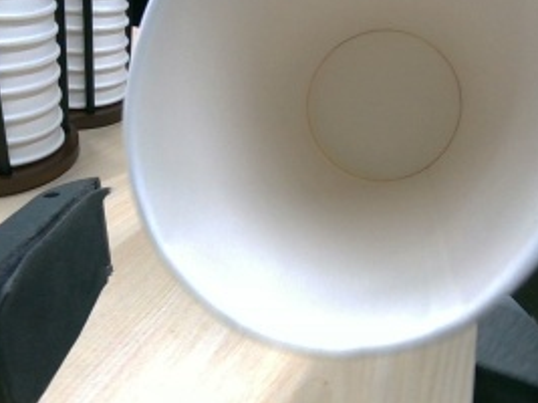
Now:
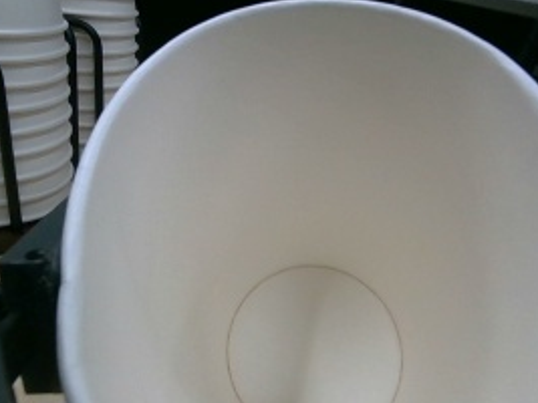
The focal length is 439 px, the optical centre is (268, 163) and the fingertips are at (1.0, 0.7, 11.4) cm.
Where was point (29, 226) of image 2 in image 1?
[18, 170]
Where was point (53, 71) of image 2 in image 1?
[40, 4]
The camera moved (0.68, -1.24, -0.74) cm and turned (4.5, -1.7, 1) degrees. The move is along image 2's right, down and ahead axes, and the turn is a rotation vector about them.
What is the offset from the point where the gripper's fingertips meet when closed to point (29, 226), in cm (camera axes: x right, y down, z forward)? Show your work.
In image 1: (18, 170)
Lens distortion: small
With the camera's turn undone = (18, 170) rotated by (-4.5, 1.7, -1) degrees = (34, 208)
Disparity in y = 208 - 226 = -18 px
Pixels from centre = 208 - 163 = 45 px
Depth = (focal length * move down - pixels from centre * move ahead) / disparity = (439 * (-1.24) - 45 * (-0.74)) / (-18) = (-544.36 - (-33.3)) / (-18) = -511.06 / (-18) = 28.4 cm
Right of the camera = (x - centre x) * depth / focal length = (29 - 268) * 28.4 / 439 = -15.5 cm
Down from the camera = (y - centre y) * depth / focal length = (226 - 163) * 28.4 / 439 = 4.1 cm
From the fingertips = (right, down, depth) - fingertips = (-15.5, 4.1, 28.4) - (1.0, 0.7, 11.4) = (-16.5, 3.4, 17.0) cm
Would the fingertips close on that exact spot? no
